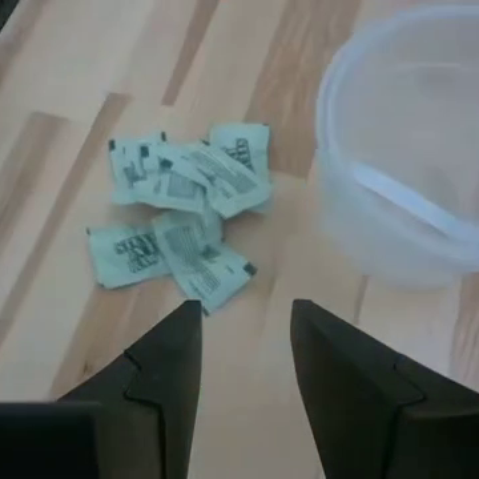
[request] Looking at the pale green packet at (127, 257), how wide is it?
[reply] Looks like 3.6 centimetres.
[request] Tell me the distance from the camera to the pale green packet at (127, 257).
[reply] It's about 23.0 centimetres away.
